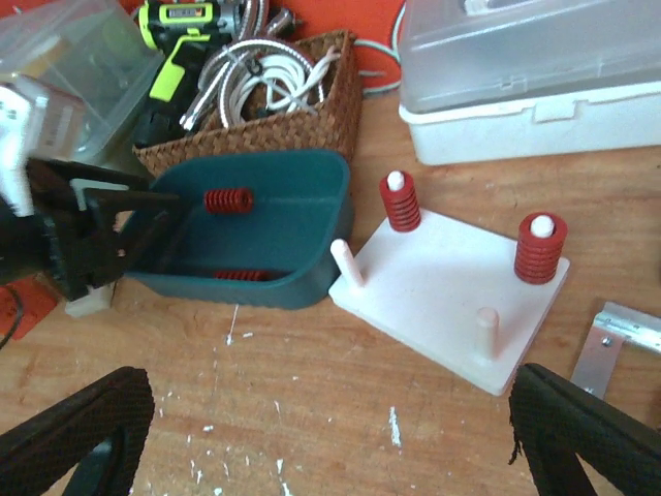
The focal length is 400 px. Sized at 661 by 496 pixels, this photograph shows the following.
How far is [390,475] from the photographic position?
0.891 feet

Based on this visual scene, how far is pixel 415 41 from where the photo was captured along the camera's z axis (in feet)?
1.115

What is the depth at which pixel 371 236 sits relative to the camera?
1.325 ft

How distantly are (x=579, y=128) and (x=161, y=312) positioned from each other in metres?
0.447

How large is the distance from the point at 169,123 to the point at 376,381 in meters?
0.377

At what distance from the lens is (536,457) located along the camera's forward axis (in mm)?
84

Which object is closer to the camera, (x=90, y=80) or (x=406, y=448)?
(x=406, y=448)

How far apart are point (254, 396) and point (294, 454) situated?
0.061 m

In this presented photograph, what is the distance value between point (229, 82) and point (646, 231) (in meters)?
0.428

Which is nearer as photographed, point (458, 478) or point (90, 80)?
point (458, 478)

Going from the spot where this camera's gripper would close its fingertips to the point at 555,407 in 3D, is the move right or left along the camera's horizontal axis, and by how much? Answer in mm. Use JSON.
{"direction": "right", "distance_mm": 43}

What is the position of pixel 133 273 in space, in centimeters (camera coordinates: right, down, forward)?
(-18.7, 2.6, 38.6)

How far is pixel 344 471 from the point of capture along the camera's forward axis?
0.925 feet

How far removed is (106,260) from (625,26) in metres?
0.410

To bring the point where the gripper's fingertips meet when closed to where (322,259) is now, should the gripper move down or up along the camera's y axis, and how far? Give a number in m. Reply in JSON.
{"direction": "up", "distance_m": 0.022}

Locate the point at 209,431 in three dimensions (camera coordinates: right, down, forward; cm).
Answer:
(-9.8, 15.4, 33.1)

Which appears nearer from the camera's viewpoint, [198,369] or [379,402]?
[379,402]

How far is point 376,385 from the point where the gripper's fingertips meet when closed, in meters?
0.232

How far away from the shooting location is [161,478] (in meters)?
0.318

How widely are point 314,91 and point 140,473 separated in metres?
0.402

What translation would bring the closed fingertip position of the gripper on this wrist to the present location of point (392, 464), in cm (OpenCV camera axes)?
(4.5, 11.8, 18.0)

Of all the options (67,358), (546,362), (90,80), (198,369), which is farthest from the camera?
(90,80)

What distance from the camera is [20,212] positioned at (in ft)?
0.796

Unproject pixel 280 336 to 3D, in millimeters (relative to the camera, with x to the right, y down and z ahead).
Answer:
(-42, 82, 366)

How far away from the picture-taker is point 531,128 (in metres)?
0.366

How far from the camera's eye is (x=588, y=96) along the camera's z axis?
0.330m

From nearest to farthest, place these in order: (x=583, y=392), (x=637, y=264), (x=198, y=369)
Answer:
(x=583, y=392) → (x=637, y=264) → (x=198, y=369)
